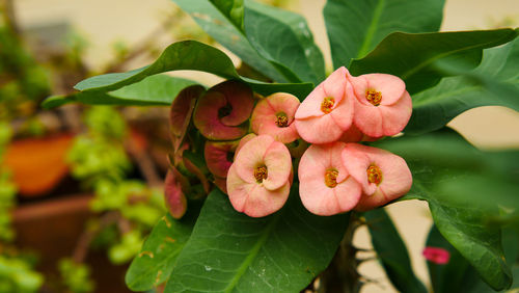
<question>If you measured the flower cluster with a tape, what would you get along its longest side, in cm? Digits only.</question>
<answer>9.2</answer>
